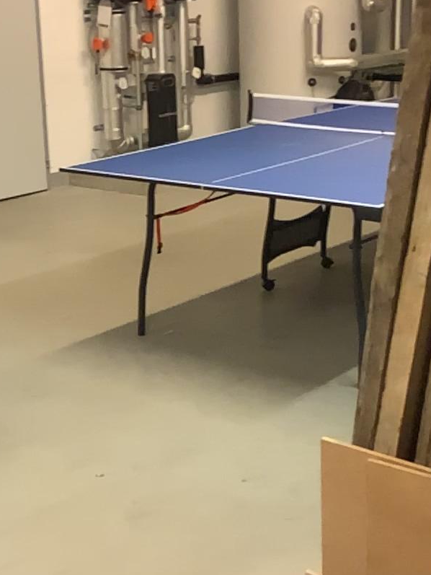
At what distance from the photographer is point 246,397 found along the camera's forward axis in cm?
419

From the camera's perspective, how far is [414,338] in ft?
6.67

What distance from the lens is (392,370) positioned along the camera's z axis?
207 centimetres

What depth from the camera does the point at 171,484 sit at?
3.50 m

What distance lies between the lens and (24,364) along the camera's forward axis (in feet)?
14.9

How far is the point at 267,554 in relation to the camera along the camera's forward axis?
10.1 feet

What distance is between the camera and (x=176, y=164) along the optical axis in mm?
4701

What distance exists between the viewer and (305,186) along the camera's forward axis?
431 centimetres

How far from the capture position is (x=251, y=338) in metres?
4.83

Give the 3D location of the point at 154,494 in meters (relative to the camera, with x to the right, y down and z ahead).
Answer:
(-0.18, 0.62, 3.43)
